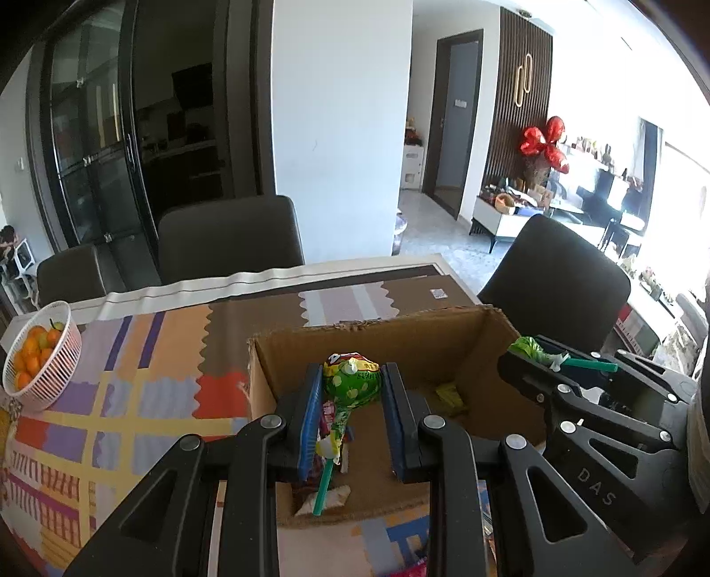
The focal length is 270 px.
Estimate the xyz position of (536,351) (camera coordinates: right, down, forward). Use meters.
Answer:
(0.103, 0.028, 0.125)

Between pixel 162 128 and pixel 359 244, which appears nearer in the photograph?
pixel 359 244

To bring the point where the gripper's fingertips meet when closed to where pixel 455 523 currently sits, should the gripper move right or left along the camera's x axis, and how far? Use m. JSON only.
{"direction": "right", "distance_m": 0.021}

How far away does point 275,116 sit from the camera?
2.956 ft

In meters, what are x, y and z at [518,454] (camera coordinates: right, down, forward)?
(0.045, 0.042, 0.056)

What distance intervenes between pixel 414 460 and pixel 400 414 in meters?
0.018

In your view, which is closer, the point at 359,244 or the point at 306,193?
the point at 306,193

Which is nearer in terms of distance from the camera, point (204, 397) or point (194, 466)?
point (194, 466)

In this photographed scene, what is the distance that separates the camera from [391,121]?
1014mm

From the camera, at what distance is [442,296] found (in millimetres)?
491

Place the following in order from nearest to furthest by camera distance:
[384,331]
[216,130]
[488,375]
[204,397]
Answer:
[384,331] < [488,375] < [204,397] < [216,130]

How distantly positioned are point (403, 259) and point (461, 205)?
2292mm

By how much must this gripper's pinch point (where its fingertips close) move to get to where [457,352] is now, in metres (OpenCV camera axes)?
(0.116, 0.021, 0.149)

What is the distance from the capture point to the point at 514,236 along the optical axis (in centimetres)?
200.3

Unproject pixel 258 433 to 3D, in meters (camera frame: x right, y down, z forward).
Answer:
(-0.027, 0.038, 0.068)

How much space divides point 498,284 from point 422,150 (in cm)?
291.0

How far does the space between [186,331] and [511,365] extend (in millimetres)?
457

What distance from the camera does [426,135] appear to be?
2814mm

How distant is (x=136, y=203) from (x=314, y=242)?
1.023 m

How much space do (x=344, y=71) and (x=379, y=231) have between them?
82.6cm

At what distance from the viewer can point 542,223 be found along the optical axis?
58.4 cm

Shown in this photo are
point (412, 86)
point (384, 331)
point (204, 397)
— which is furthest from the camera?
point (412, 86)

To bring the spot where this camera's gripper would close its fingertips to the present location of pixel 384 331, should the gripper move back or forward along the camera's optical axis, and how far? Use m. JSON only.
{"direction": "forward", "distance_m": 0.098}

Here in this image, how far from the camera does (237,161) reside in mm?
1160

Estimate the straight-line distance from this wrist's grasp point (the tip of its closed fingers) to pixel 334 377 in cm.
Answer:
2.5

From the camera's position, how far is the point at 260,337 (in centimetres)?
20.5

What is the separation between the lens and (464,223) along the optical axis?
2.457 metres
